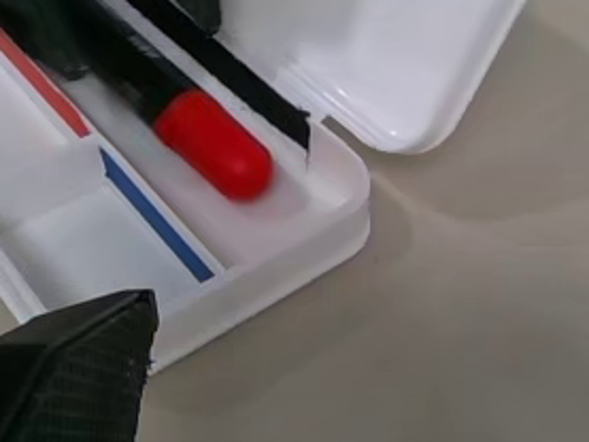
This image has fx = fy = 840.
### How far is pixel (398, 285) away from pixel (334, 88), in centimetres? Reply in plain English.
~5.8 cm

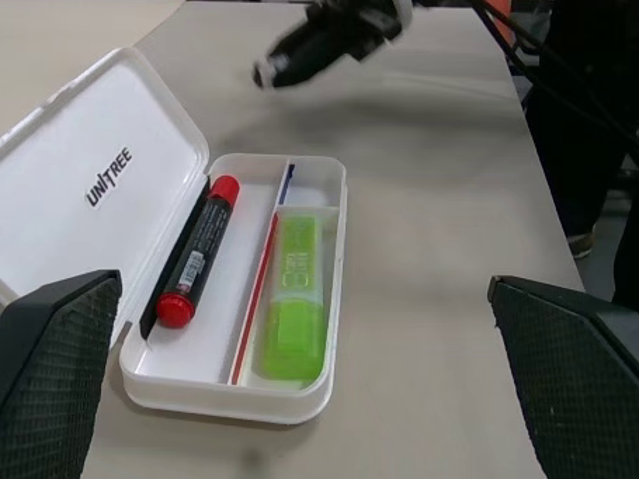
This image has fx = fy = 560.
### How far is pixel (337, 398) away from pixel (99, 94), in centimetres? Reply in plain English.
~19.0 cm

